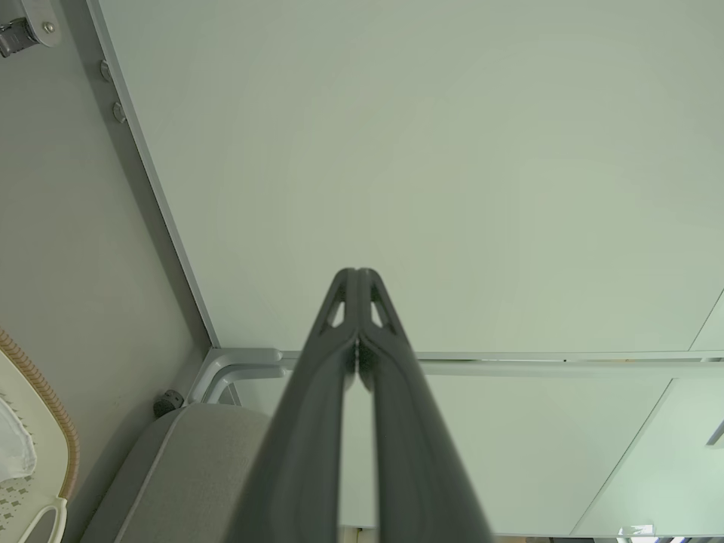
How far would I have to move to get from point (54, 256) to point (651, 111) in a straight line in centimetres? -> 93.7
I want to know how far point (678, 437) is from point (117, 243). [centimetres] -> 142.9
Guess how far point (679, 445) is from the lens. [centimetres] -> 100.7
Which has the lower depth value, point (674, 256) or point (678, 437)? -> point (674, 256)
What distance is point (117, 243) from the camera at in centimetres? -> 67.0
